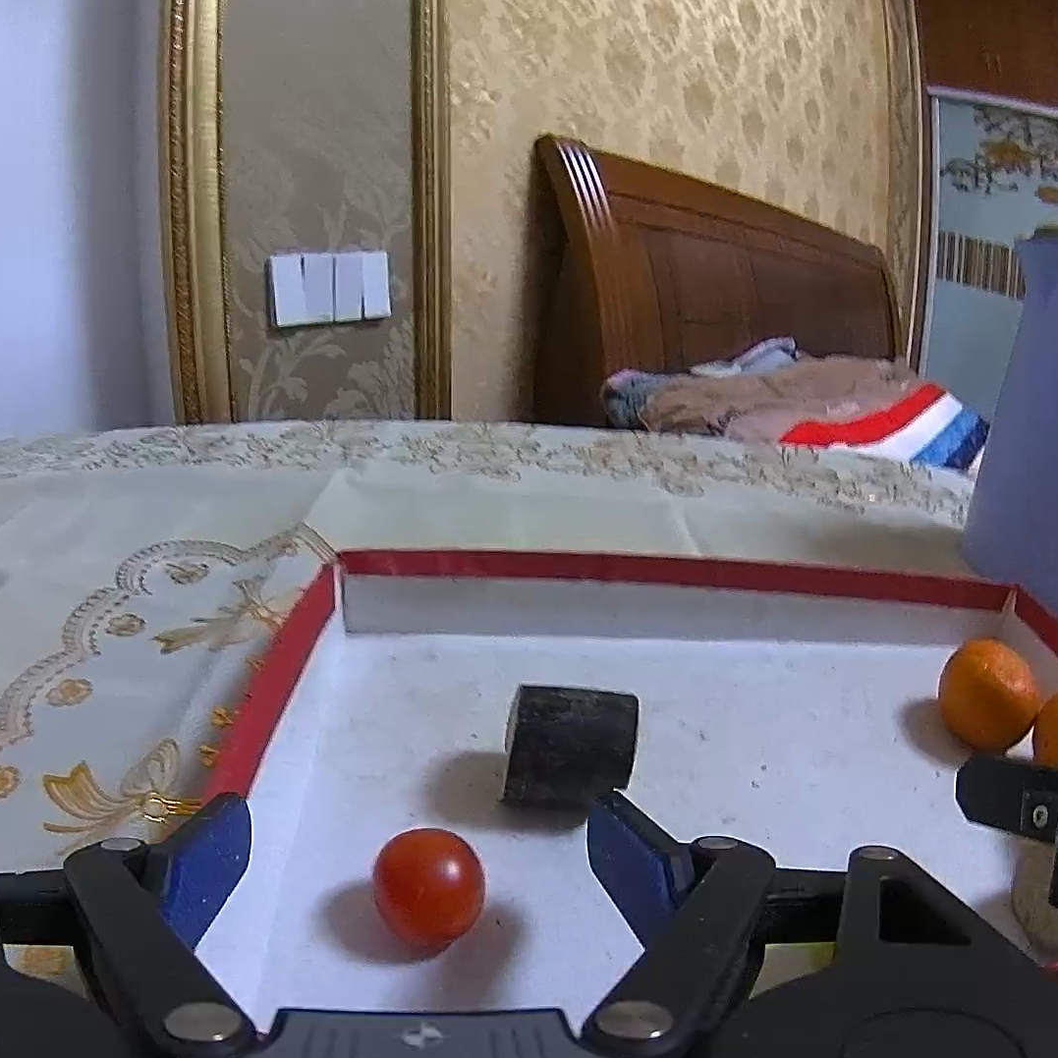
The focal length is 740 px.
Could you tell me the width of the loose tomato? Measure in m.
0.03
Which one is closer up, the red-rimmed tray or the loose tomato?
loose tomato
